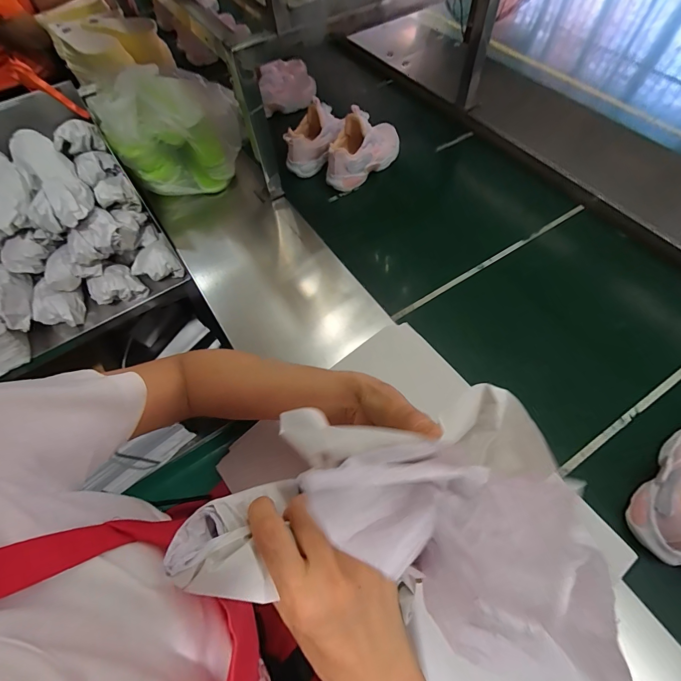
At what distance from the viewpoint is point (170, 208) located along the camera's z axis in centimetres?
75.7

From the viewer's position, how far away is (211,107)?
726 mm

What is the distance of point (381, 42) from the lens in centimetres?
112.5

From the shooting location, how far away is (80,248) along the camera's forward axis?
583 millimetres

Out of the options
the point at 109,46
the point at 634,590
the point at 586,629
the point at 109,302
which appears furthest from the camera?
the point at 109,46

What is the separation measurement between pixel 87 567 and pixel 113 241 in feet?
1.771

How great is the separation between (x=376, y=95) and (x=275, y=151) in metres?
0.340

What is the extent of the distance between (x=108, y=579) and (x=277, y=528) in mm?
114

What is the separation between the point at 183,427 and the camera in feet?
3.702

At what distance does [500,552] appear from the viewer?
0.173m

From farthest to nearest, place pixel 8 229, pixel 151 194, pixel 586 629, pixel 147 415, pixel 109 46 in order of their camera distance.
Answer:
pixel 109 46, pixel 151 194, pixel 8 229, pixel 147 415, pixel 586 629

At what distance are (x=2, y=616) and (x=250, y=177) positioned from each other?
2.598 ft

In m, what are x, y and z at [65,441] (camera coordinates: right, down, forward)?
(-0.188, 0.069, 0.244)

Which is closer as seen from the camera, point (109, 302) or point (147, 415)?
point (147, 415)

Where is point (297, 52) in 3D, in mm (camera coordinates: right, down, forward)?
(-118, -797, 985)

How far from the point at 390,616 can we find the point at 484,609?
76 mm

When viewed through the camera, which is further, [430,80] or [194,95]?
[430,80]

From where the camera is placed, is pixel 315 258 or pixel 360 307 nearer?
pixel 315 258

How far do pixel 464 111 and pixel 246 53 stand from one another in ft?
1.829

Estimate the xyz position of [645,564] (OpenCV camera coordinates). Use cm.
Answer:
(35.8, 26.3, 41.9)

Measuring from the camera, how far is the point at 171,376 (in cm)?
37.2

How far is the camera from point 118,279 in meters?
0.655

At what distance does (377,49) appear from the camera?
1133mm
